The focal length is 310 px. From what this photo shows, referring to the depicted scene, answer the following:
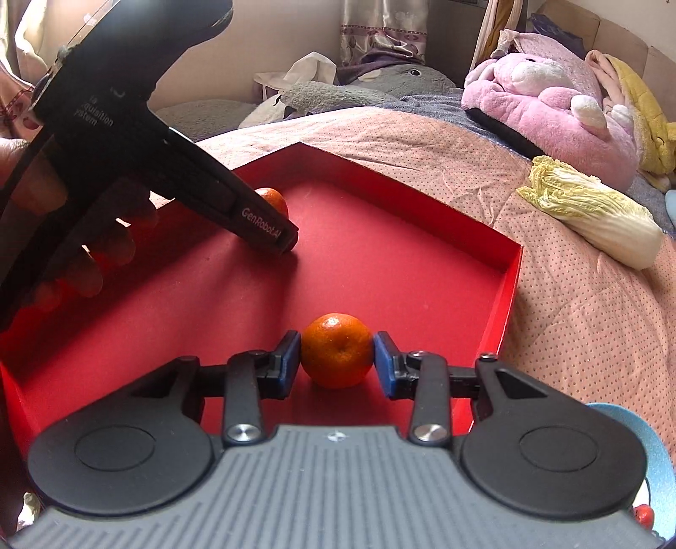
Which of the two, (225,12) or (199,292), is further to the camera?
(199,292)

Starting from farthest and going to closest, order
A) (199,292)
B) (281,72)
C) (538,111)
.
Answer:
(281,72), (538,111), (199,292)

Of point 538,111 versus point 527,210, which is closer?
point 527,210

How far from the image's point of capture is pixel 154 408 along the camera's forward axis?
57 millimetres

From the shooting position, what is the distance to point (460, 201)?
1.017ft

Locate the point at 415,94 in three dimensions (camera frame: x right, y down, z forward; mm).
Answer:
(291, -626, 1021)

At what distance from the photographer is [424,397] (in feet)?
0.236

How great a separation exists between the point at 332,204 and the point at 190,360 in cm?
21.9

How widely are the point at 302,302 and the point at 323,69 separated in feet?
3.719

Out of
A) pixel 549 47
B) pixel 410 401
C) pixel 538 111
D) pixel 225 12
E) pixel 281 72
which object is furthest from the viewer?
pixel 281 72

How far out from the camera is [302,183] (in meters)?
0.304

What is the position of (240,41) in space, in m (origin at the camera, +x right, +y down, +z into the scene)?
(-0.381, -0.880, 0.979)

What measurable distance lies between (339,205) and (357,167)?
40mm

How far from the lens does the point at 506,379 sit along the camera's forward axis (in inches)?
3.05

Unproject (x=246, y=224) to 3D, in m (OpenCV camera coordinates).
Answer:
(-0.038, -0.017, 0.129)

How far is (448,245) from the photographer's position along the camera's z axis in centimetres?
26.2

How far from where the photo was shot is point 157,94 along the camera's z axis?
0.891 metres

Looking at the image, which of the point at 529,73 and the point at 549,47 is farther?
the point at 549,47

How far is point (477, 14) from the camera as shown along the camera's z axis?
1.051m

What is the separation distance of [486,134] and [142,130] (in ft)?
1.762

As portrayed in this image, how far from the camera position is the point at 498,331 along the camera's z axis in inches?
6.81

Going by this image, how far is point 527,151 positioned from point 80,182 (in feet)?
1.770

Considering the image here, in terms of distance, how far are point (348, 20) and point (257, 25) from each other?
1.473 ft
